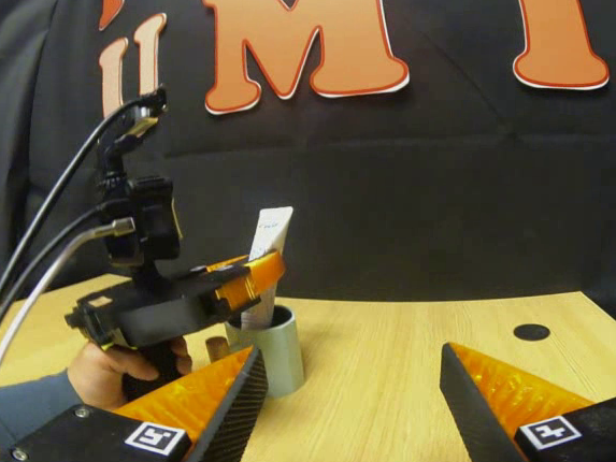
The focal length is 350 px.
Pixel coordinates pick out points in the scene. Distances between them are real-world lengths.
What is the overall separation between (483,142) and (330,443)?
460mm

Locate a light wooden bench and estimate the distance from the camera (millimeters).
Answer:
(386, 442), 253 millimeters

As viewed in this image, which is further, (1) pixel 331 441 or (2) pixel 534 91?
(2) pixel 534 91

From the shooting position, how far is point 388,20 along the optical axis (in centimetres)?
40.4

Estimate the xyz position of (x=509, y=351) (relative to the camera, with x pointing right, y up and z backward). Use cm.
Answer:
(24.7, -18.1, -35.8)

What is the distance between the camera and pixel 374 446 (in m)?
0.250

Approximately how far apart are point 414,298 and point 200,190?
46.4 centimetres

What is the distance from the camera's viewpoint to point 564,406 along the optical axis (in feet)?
0.243

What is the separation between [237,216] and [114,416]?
1.892 feet

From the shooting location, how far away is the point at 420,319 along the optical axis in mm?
498

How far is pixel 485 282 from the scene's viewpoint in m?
0.502

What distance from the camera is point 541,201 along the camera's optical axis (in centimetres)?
41.7

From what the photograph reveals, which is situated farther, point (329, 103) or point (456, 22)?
point (329, 103)

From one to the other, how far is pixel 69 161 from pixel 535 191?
1.122m

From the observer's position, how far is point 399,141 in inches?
18.62

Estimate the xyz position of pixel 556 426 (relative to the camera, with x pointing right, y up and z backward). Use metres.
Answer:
(0.065, -0.064, -0.061)

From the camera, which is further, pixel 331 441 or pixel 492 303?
pixel 492 303

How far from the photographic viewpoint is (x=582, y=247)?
0.411 metres
